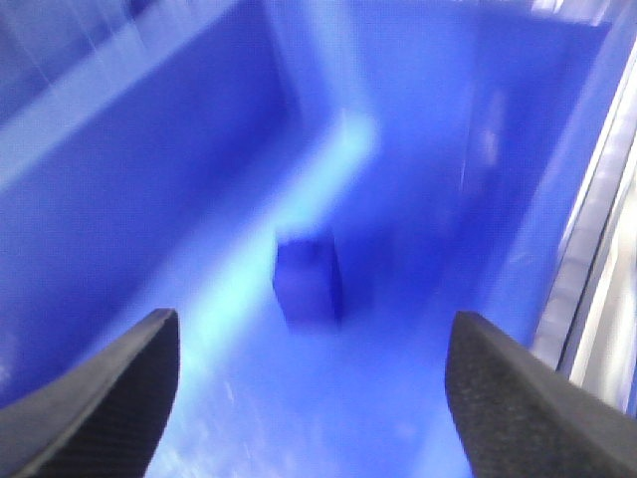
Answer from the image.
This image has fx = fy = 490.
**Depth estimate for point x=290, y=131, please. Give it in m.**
0.576 meters

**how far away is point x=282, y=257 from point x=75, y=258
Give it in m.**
0.173 meters

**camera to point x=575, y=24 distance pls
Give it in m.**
0.357 meters

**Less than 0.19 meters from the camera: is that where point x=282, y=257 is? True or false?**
false

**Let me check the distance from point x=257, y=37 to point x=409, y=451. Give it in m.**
0.396 meters

